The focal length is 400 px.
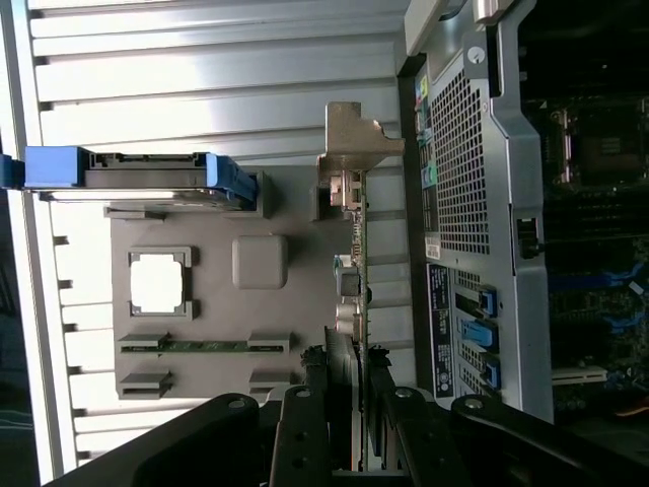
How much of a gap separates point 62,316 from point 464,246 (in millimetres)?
353

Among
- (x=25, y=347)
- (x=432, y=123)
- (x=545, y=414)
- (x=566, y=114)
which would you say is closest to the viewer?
(x=545, y=414)

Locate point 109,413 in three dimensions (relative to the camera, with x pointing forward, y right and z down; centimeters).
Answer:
(36.7, -19.9, 15.3)

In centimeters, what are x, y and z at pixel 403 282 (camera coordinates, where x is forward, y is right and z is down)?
(36.5, 7.3, 3.1)

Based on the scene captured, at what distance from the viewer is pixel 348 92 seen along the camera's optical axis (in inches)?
14.00

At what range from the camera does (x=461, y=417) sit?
9.6 centimetres

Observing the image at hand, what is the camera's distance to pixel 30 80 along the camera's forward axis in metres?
0.353

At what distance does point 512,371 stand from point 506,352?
10mm

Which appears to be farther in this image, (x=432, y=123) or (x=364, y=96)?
(x=364, y=96)

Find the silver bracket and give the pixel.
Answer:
[351,152]

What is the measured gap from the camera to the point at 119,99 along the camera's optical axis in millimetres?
355

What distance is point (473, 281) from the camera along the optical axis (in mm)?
300

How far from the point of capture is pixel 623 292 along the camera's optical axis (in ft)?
1.144

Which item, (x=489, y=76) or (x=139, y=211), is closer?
(x=489, y=76)

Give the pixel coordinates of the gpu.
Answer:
(353, 285)

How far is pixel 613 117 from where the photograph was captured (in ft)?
1.112

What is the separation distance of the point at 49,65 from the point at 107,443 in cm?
35.0

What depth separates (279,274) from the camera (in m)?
0.217

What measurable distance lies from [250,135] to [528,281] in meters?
0.260
